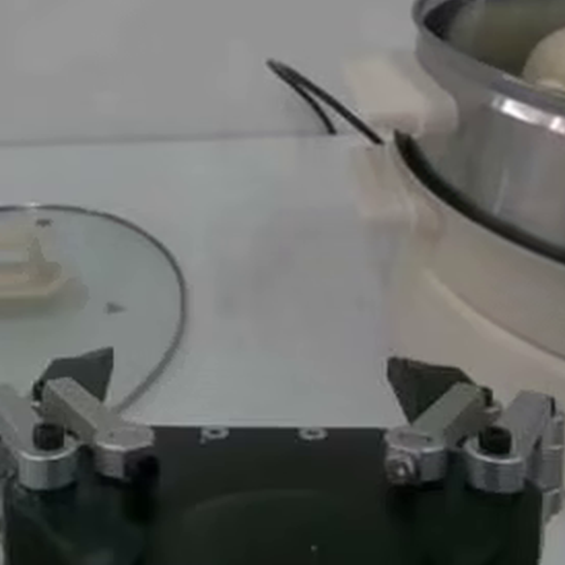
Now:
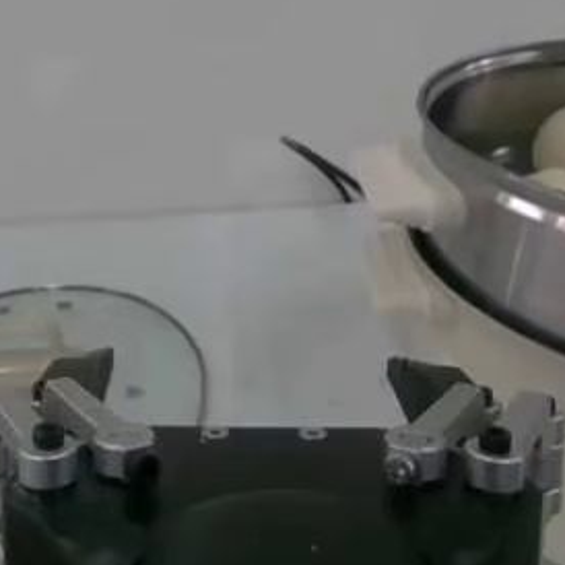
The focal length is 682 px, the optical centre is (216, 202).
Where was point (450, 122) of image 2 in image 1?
[444, 37]
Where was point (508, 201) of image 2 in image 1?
[503, 104]
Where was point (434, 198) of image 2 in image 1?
[426, 105]
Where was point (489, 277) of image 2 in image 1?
[479, 184]
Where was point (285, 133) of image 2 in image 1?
[271, 56]
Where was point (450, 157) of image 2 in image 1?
[445, 62]
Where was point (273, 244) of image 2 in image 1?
[255, 171]
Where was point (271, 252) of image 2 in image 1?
[253, 179]
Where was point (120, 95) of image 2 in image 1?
[104, 14]
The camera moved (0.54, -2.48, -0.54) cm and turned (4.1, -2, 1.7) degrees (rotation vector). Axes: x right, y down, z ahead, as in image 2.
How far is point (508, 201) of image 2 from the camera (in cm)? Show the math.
In image 1: (503, 104)
Lens distortion: small
Corrected for the turn = (503, 104) rotated by (-4.1, 2, -1.7) degrees = (527, 143)
Disparity in y = 143 - 201 = -58 px
Pixels from centre = 143 - 202 = -59 px
Depth = (focal length · move down - pixels from centre · move ahead) / disparity = (682 · (-2.48) - (-59) · (-0.54)) / (-58) = (-1691.36 - 31.86) / (-58) = -1723.22 / (-58) = 29.7 cm
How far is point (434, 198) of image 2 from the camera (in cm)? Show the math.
In image 1: (426, 105)
Lens distortion: small
Corrected for the turn = (426, 105) rotated by (-4.1, 2, -1.7) degrees = (448, 147)
Disparity in y = 147 - 198 = -51 px
Pixels from centre = 147 - 202 = -55 px
Depth = (focal length · move down - pixels from centre · move ahead) / disparity = (682 · (-2.48) - (-55) · (-0.54)) / (-51) = (-1691.36 - 29.7) / (-51) = -1721.06 / (-51) = 33.7 cm
